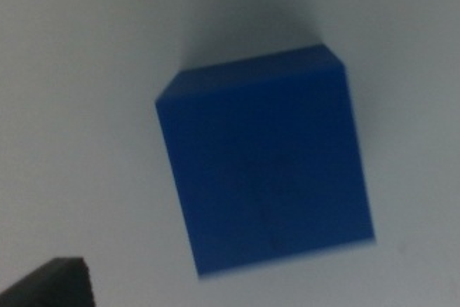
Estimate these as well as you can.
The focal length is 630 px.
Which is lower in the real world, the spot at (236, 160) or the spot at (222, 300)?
spot at (222, 300)

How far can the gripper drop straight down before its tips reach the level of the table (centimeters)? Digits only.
10.9

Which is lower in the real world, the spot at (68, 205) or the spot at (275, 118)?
spot at (68, 205)

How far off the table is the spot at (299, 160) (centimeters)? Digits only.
5.6

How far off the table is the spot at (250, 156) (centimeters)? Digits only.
5.7

